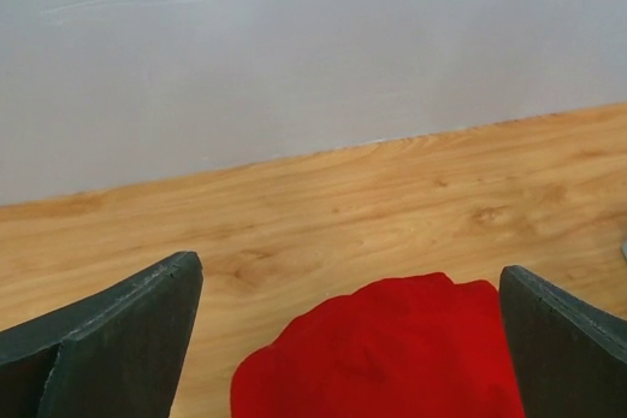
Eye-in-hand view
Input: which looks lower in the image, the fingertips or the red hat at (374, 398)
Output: The red hat at (374, 398).
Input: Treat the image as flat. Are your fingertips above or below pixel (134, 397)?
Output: Above.
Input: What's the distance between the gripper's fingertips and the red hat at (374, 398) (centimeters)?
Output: Roughly 15.8 centimeters.
